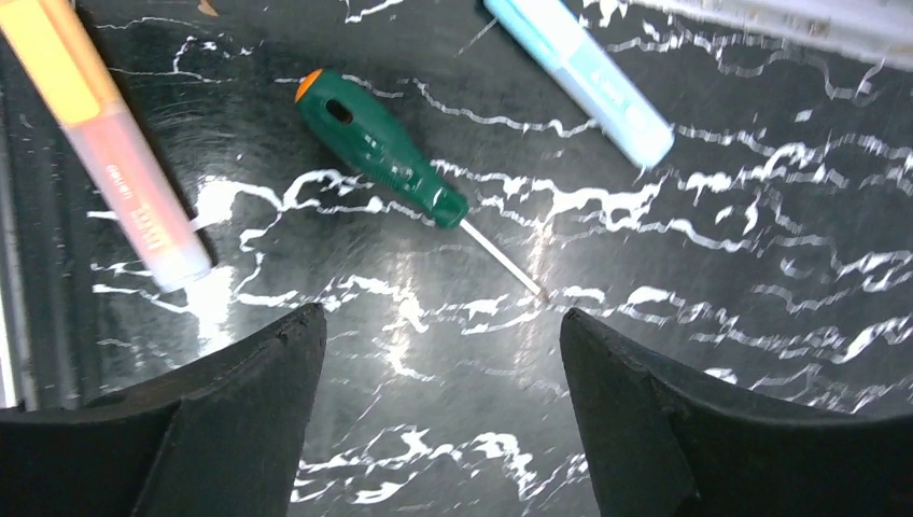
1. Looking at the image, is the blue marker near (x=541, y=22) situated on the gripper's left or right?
Right.
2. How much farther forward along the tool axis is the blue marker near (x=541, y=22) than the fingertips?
5.0 inches.
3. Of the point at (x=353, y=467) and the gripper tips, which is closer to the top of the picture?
The gripper tips.
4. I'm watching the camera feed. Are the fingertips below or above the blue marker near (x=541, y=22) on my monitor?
Below.
